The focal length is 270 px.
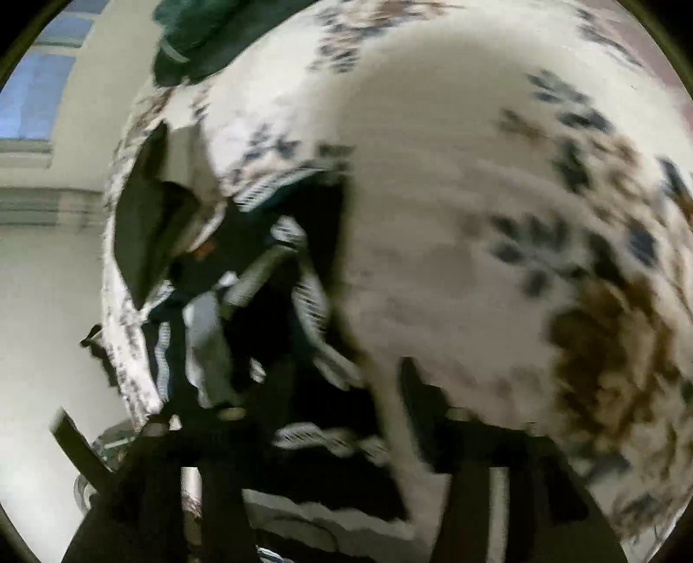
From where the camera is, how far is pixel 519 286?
13.4 centimetres

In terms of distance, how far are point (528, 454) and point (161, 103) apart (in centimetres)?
74.6

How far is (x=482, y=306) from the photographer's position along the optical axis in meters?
0.146

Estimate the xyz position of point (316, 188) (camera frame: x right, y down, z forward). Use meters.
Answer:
(-0.025, -0.082, 0.200)

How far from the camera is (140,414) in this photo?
420mm

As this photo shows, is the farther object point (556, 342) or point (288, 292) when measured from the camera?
point (288, 292)

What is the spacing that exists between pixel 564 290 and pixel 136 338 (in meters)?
0.646

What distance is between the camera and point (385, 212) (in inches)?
6.85

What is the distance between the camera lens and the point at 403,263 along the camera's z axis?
0.169 m

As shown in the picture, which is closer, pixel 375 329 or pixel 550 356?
pixel 550 356

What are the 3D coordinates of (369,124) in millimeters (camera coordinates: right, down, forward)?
(17, -128, 176)

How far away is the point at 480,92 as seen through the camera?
5.18 inches

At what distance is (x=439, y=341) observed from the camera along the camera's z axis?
0.158 metres

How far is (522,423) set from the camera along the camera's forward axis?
0.130 metres

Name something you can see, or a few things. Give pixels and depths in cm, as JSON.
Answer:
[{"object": "flowered sheet", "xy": [476, 216], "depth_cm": 14.5}]

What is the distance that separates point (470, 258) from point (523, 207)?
0.158 feet

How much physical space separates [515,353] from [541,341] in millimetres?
19
